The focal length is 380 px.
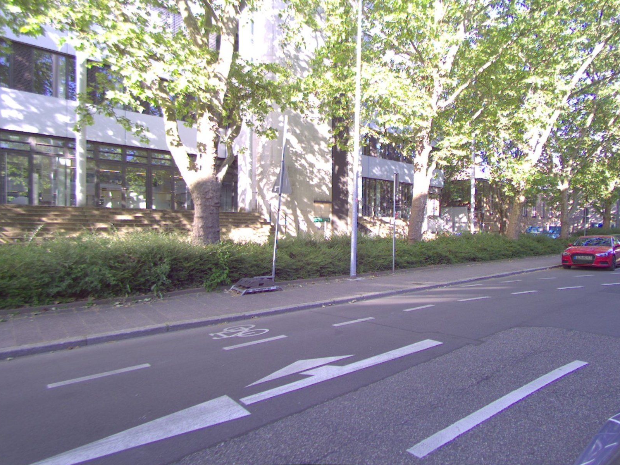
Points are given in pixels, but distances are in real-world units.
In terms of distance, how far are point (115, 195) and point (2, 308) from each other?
718 inches

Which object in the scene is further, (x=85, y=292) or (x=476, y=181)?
(x=476, y=181)

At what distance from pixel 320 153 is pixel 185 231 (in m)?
12.6

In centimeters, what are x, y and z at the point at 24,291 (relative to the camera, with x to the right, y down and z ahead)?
(-490, 97, 666)

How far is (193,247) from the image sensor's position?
8.79m

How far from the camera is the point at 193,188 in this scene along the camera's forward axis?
9340 mm

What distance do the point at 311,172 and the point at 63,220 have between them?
1179 cm

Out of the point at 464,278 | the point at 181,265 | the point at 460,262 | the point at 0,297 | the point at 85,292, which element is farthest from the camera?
the point at 460,262

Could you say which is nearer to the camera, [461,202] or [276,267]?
[276,267]

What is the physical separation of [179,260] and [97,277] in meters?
1.63

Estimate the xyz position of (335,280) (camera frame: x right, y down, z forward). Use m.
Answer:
(0.73, 1.28, 10.76)

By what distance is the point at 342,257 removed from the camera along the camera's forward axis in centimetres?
1196

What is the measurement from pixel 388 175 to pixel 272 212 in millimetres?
15754

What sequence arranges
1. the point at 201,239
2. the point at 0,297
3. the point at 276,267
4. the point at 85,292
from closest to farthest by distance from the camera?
the point at 0,297
the point at 85,292
the point at 201,239
the point at 276,267

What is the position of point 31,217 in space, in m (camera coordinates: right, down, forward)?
(-9.32, -0.50, 12.97)

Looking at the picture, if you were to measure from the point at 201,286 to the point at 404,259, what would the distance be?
7.42 meters

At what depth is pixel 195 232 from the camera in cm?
942

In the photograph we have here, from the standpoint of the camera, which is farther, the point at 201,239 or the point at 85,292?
the point at 201,239

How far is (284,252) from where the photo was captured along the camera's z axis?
1127 centimetres

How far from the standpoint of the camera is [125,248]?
321 inches

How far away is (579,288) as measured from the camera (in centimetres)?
996

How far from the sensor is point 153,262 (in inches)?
315

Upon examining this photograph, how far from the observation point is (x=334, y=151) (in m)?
22.0
